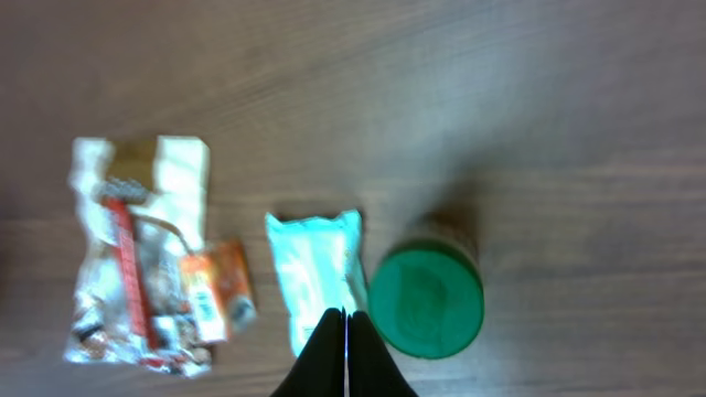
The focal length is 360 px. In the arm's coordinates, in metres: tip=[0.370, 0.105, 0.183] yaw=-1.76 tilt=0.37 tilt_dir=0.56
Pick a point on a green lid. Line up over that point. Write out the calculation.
Green lid: at (425, 297)
Going straight down, the gripper lands at: (415, 205)
Offset right in the picture ≈ 0.015 m
Offset up in the picture ≈ -0.036 m
Picture right, in the arm's axes = (cos(yaw), sin(yaw)) = (cos(-1.76), sin(-1.76)) = (-0.188, -0.982)
Picture up, in the arm's axes = (-sin(yaw), cos(yaw)) = (0.982, -0.188)
Move = offset right × picture right + offset up × picture up = 0.015 × (-0.188, -0.982) + (-0.036) × (0.982, -0.188) = (-0.038, -0.008) m
Goal = tip + move = (0.370, 0.105) + (-0.038, -0.008) = (0.332, 0.097) m
Length of the move = √((-0.038)² + (-0.008)²) = 0.039 m
Lined up before the move (within 0.02 m)? 0.039 ≥ 0.02, so no
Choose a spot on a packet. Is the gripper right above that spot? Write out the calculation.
Packet: at (314, 243)
Going straight down, the gripper lands at: (415, 205)
Offset right in the picture ≈ -0.073 m
Offset up in the picture ≈ -0.029 m
Picture right, in the arm's axes = (cos(yaw), sin(yaw)) = (cos(-1.76), sin(-1.76)) = (-0.188, -0.982)
Picture up, in the arm's axes = (-sin(yaw), cos(yaw)) = (0.982, -0.188)
Move = offset right × picture right + offset up × picture up = -0.073 × (-0.188, -0.982) + (-0.029) × (0.982, -0.188) = (-0.015, 0.077) m
Goal = tip + move = (0.370, 0.105) + (-0.015, 0.077) = (0.355, 0.182) m
Length of the move = √((-0.015)² + 0.077²) = 0.078 m
Lined up (within 0.02 m)? 0.078 ≥ 0.02, so no
